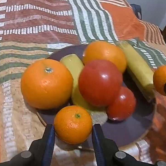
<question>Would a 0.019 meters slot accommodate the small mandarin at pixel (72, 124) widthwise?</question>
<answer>no</answer>
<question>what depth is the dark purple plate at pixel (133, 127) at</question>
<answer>0.179 meters</answer>
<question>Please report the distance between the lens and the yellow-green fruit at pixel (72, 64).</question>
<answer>0.201 meters</answer>
